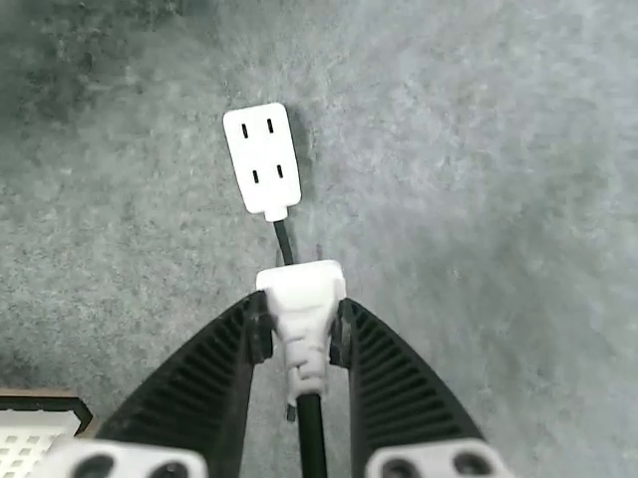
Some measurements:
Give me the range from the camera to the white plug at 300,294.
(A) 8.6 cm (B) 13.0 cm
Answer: B
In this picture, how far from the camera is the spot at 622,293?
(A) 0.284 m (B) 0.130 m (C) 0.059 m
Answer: A
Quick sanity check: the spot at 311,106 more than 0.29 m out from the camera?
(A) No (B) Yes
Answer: A
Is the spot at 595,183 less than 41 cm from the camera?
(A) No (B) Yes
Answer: B
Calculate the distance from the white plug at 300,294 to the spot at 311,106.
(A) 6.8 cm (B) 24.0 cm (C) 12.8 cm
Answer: C
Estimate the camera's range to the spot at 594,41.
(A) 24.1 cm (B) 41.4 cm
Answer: A
